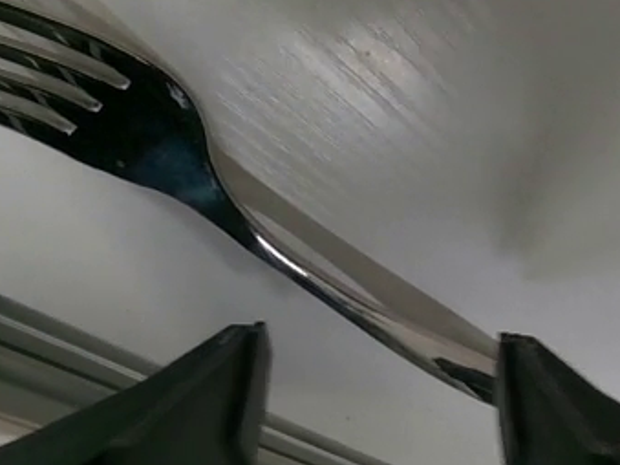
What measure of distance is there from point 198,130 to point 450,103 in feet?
0.141

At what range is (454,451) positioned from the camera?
232 millimetres

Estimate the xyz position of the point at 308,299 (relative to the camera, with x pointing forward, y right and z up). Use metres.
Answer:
(0.165, 0.000, -0.015)

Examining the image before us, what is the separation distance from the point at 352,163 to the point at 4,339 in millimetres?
102

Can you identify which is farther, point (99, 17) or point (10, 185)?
point (10, 185)

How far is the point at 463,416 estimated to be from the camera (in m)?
0.212

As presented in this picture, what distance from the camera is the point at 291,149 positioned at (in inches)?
5.10

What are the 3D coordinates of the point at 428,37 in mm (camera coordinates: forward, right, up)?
(111, 18, 30)

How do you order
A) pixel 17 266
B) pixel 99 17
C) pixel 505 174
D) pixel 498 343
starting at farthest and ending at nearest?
pixel 498 343
pixel 17 266
pixel 505 174
pixel 99 17

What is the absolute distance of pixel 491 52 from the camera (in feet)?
0.369

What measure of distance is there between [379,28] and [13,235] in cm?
8.5

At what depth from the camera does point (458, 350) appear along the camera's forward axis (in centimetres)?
17.9

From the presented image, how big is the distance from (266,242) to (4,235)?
0.051 meters

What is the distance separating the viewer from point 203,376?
116 millimetres

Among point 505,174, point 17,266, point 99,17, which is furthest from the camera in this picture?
point 17,266

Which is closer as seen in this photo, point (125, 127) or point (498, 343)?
point (125, 127)

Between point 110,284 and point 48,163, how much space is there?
3.6cm

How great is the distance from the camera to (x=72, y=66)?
11.6cm

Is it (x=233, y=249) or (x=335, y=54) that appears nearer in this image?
(x=335, y=54)

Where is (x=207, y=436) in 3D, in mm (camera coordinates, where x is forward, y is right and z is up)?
(118, -16, -33)

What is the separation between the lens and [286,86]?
119 millimetres

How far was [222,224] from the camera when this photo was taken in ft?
0.468

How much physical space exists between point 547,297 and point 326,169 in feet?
0.217
